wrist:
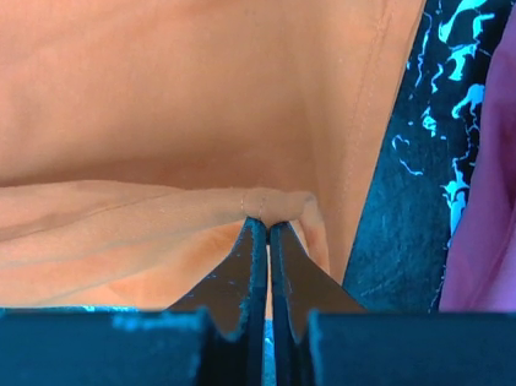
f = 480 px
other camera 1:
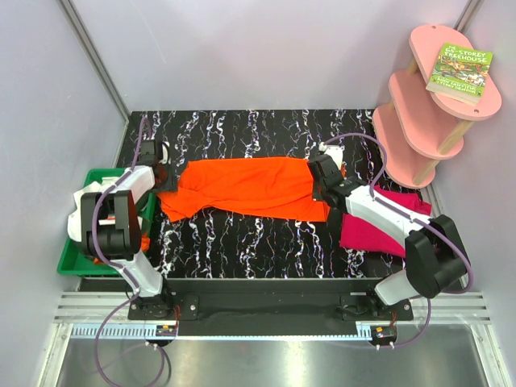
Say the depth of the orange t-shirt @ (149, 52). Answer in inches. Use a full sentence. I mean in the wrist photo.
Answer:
The camera sees the orange t-shirt @ (149, 52) at a depth of 9.1 in.
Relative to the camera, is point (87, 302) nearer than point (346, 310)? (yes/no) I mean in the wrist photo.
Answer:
no
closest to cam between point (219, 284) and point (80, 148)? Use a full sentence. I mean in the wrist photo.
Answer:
Measured from the camera, the closer of point (219, 284) and point (80, 148) is point (219, 284).
